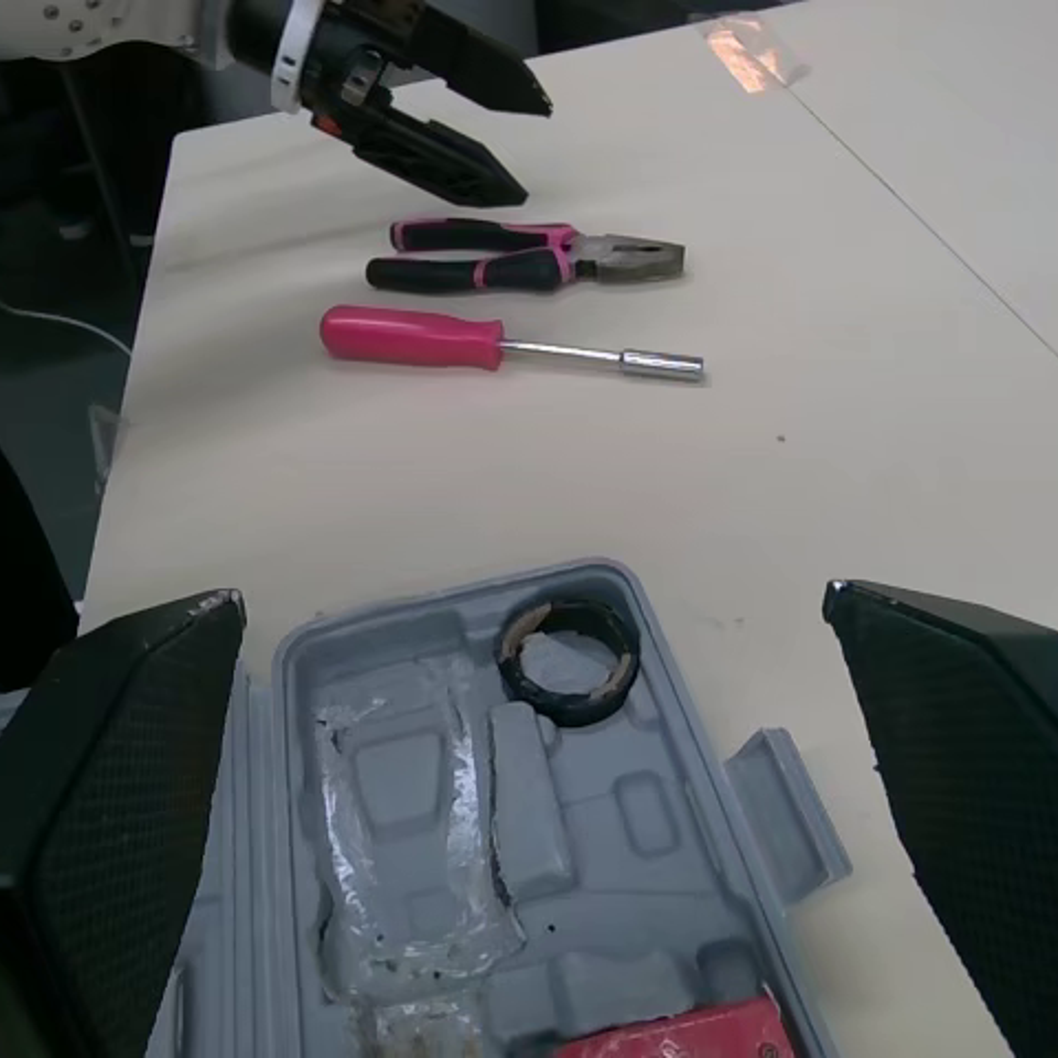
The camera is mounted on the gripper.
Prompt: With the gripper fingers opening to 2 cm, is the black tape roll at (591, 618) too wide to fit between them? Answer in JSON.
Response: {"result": true}

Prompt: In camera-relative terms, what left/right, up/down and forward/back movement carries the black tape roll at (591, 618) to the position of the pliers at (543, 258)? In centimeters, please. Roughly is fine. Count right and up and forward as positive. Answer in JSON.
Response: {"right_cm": 0, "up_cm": 16, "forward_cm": 14}

